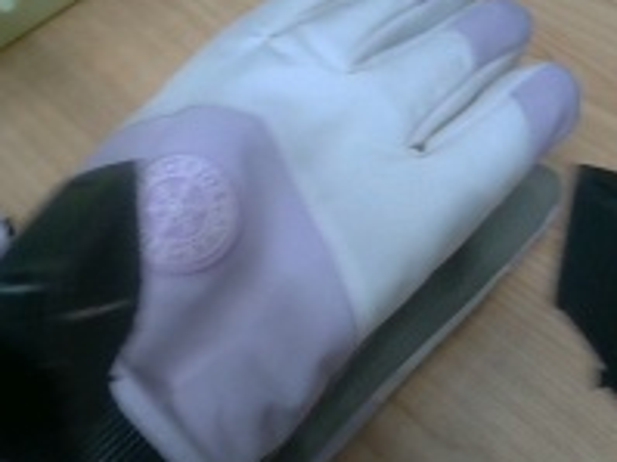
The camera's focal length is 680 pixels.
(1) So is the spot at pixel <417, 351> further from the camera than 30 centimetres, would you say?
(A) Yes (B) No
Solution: B
